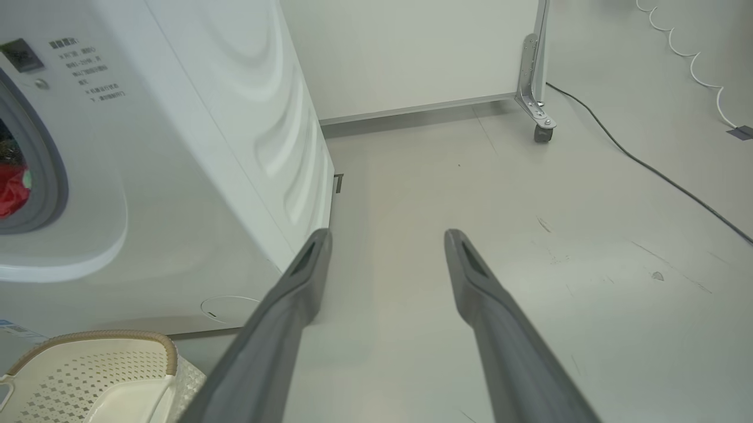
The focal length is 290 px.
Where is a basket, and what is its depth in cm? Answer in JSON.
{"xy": [97, 376], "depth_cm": 41.3}
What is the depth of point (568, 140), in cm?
72.4
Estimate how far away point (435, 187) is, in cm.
67.5
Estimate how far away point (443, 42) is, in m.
0.69
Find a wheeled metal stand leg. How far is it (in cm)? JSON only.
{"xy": [524, 97], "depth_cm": 78.6}
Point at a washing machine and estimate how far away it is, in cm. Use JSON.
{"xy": [168, 169], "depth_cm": 24.0}
